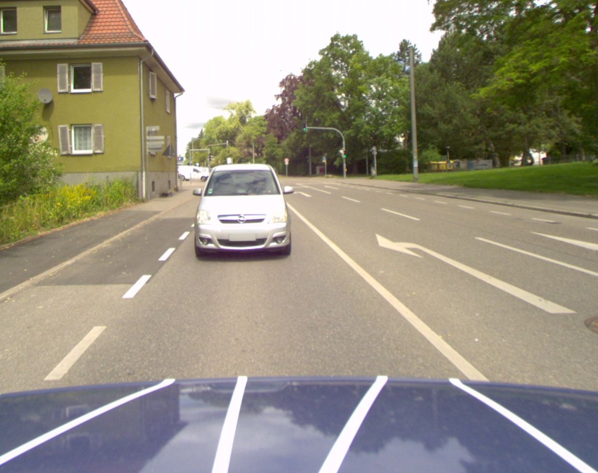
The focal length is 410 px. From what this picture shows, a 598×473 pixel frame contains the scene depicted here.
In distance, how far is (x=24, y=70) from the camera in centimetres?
1595

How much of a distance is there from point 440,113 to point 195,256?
141ft

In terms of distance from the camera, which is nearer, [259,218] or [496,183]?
[259,218]

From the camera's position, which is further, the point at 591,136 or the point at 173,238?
the point at 591,136

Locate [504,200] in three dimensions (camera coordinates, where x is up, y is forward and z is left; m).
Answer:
(1.62, 18.10, -8.14)

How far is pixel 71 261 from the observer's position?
7.22 metres

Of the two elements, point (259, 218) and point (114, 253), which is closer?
point (259, 218)

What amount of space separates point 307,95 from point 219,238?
53.4 m

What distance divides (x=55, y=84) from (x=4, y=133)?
30.5ft

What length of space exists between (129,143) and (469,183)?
20599 millimetres

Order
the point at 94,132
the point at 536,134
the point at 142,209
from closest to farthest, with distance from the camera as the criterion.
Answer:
the point at 142,209
the point at 94,132
the point at 536,134

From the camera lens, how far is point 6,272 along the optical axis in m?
6.38

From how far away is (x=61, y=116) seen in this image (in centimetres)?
1648

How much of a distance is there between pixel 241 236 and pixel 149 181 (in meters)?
12.4

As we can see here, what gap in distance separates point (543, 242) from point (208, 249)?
7.02 m

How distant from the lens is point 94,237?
9571mm

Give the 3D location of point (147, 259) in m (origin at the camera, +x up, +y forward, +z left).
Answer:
(-0.42, 7.47, 2.84)

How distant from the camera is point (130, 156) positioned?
17136 millimetres

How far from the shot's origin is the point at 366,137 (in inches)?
1991

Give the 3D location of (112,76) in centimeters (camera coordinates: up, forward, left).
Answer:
(697, 1649, 827)

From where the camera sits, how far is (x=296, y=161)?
69706mm

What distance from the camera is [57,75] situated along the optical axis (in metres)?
16.1

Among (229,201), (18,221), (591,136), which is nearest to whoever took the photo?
(229,201)
